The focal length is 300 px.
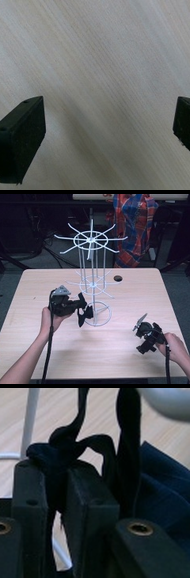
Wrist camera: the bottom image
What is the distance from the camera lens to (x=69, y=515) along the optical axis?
0.329 feet

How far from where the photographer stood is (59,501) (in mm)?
115

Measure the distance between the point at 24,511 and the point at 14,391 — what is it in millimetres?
316

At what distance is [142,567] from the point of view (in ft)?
0.215

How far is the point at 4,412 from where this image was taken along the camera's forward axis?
333mm

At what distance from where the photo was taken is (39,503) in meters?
0.083

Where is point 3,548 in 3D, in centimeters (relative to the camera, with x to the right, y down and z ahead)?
(-2.1, 1.5, 6.6)

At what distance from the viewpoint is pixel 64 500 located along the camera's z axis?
11.4 cm

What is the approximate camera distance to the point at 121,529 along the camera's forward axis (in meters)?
0.079

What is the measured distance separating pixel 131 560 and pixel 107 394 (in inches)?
14.71

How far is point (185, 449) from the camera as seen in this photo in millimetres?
391

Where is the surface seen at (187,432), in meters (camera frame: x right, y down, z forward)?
(0.115, -0.064, 0.413)

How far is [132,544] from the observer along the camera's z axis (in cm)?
7.3

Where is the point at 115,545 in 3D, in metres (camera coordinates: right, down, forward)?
(0.005, 0.016, 0.080)

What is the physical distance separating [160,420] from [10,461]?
0.215 meters

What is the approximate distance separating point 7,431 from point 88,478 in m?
0.240
